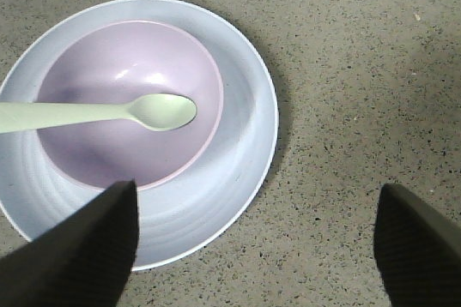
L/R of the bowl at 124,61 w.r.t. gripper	left
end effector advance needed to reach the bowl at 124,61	0.238 m
